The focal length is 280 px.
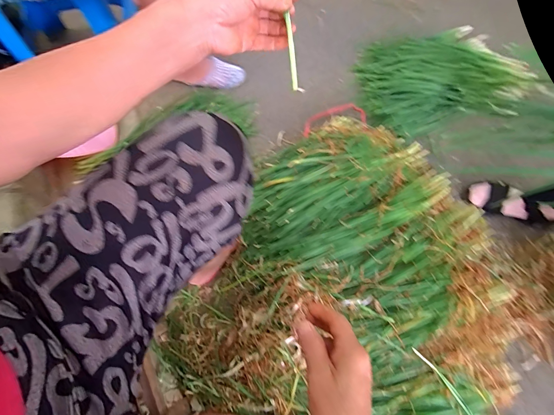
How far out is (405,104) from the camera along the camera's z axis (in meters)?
0.791

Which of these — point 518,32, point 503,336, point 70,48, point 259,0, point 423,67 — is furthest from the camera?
point 518,32

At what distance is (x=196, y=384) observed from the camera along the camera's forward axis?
1.794 ft

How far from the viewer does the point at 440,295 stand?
0.560 meters

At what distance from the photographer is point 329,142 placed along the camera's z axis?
26.83 inches

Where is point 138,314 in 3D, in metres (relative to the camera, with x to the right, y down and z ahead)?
(-0.152, 0.117, 0.308)

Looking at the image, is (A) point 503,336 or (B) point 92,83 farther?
(A) point 503,336

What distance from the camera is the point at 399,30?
955 millimetres

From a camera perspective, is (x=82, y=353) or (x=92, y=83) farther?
(x=82, y=353)

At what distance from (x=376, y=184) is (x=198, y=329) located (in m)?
0.502

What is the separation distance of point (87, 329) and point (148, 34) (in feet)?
0.977

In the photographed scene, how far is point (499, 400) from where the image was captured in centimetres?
54.2

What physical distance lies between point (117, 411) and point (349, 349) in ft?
0.822

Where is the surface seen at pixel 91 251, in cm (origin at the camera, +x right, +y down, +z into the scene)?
(-18.6, 4.4, 28.2)

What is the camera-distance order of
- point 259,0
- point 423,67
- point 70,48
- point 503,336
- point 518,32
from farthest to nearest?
point 518,32
point 423,67
point 503,336
point 259,0
point 70,48

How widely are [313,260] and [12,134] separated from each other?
48.8cm

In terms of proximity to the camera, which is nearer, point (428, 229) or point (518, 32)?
point (428, 229)

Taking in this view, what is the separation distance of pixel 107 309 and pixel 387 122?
77.1 cm

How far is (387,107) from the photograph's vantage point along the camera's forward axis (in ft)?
2.593

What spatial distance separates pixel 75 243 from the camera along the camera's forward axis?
0.922 feet

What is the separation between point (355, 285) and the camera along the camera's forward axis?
0.575 m

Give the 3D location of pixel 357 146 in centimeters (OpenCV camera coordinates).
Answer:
(19.2, -14.5, 66.7)

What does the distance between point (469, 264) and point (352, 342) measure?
457 mm
